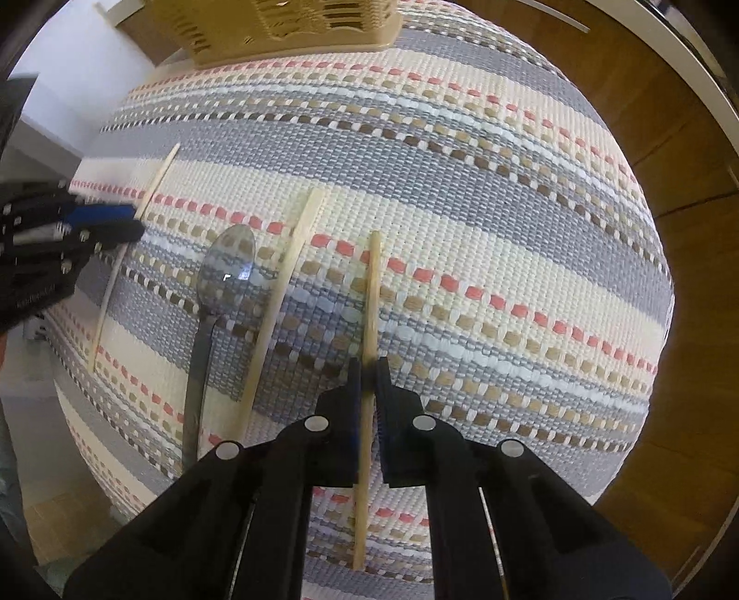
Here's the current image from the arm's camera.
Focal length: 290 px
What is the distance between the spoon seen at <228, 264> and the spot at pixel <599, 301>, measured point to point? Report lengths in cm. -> I'd say 20.8 centimeters.
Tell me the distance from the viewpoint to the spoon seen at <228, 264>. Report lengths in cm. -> 13.9 centimeters or so.
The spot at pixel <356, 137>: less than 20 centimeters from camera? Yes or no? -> yes
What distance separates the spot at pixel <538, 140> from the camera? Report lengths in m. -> 0.130 meters, roughly.
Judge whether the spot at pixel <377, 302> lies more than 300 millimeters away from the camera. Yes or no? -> no
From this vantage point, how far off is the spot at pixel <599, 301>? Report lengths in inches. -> Close to 4.8 inches.
